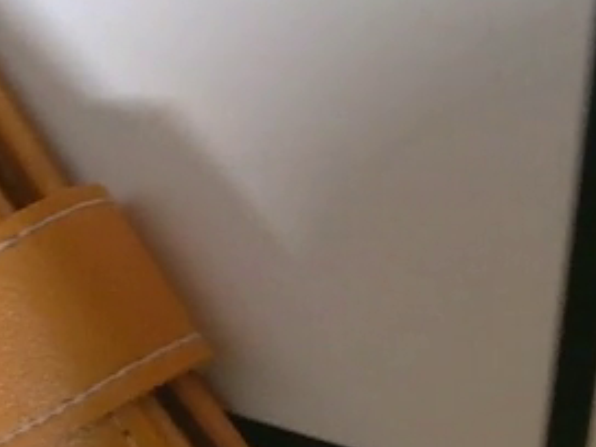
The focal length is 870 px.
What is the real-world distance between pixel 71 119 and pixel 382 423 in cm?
4.7

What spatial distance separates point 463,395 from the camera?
0.082m

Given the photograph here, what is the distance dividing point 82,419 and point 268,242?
1.01 inches

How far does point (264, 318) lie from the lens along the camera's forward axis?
9.1cm

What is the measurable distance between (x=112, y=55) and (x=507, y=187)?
0.043 meters

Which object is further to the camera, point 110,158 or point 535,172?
point 110,158

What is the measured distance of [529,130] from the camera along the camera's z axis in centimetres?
7.3

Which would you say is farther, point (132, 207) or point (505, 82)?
point (132, 207)

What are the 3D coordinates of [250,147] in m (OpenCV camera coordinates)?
(-0.005, -0.007, 0.086)

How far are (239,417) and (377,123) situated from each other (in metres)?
0.037

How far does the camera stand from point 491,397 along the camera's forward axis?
8.1 cm

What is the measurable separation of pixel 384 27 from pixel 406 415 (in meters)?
0.037

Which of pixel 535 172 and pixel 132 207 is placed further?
pixel 132 207

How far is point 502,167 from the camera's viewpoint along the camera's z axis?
0.247 feet

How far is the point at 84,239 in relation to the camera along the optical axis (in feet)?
0.277

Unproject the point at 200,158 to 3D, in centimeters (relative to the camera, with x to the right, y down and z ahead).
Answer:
(-1.0, -0.7, 8.9)

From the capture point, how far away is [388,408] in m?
0.086

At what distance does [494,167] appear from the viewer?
0.248ft

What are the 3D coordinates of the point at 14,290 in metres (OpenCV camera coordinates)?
(-0.028, 0.007, 0.083)

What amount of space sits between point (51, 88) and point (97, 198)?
1.7 cm

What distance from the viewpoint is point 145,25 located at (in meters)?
0.088
